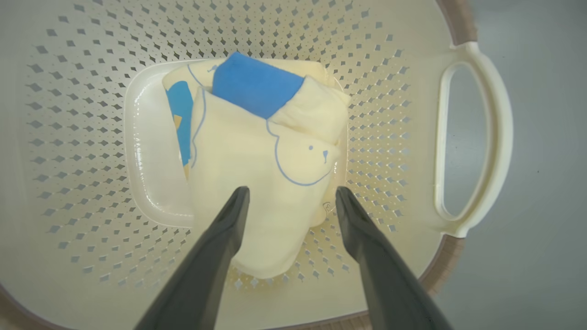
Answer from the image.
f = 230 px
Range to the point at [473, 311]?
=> Its depth is about 342 mm.
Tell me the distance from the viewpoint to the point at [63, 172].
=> About 172 mm.
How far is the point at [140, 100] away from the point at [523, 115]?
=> About 514 mm.
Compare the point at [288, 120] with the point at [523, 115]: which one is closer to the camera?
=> That's the point at [288, 120].
